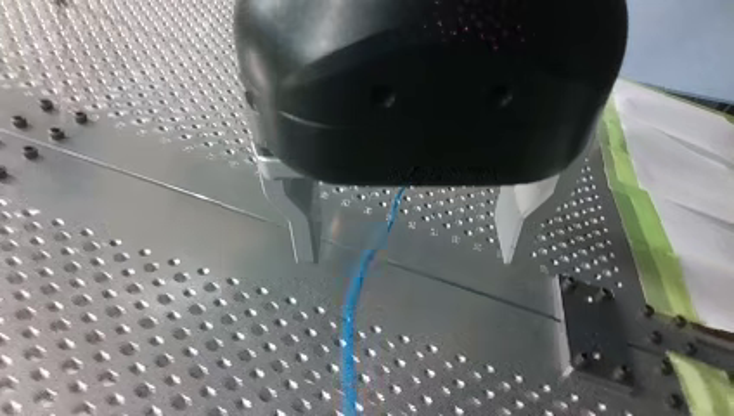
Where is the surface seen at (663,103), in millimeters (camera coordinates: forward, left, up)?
(912, -502, 209)

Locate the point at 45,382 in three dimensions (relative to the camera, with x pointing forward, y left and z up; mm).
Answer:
(264, 164, -79)

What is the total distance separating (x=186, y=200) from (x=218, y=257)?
0.06 meters

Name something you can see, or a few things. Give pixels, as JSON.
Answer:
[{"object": "thin blue cable", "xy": [350, 331]}]

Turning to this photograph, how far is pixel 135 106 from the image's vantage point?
0.47 metres

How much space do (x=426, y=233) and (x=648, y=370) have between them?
7.67 inches

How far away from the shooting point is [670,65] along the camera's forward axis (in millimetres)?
1030

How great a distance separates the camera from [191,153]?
0.44 meters

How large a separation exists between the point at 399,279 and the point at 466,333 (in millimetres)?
62

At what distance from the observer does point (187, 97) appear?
50.1 centimetres

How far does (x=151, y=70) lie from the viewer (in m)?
0.52

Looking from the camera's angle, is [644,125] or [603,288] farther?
[644,125]

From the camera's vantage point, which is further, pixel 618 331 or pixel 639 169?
pixel 639 169

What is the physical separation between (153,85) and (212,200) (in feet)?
0.57

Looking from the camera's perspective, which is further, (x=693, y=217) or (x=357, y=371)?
(x=693, y=217)

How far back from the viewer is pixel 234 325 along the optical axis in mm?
321

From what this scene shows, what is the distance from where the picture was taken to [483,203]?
1.647 ft

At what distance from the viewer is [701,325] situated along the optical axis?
0.45 m
